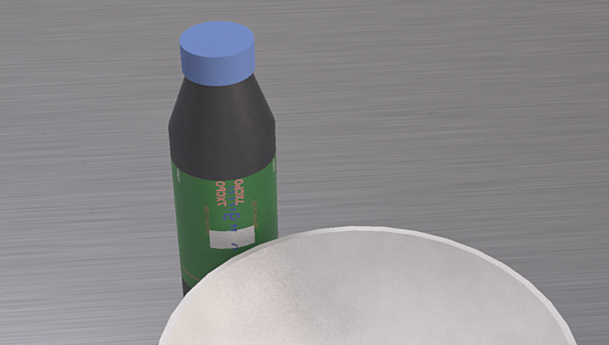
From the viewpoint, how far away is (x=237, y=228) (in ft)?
1.578

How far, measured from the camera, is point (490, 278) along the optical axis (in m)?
0.476

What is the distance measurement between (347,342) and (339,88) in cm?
22.5

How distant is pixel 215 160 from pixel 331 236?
0.219 feet

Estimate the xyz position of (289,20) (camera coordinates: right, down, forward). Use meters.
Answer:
(-0.010, -0.101, 0.748)

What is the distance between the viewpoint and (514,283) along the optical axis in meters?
0.467

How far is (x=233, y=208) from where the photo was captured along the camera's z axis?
0.474m

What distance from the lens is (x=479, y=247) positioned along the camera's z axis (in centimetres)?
55.4

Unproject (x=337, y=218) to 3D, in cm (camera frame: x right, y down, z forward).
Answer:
(1.7, 2.4, 57.4)

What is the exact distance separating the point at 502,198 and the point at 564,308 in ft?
0.282

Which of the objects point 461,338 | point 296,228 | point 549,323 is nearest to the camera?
point 549,323

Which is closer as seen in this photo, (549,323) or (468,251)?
(549,323)

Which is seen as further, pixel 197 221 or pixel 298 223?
pixel 298 223

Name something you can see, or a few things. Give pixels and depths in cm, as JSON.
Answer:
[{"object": "bottle", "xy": [221, 151], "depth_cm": 45.7}]

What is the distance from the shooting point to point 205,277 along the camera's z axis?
468 millimetres

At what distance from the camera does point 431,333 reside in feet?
1.593

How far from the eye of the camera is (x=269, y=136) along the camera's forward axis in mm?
468
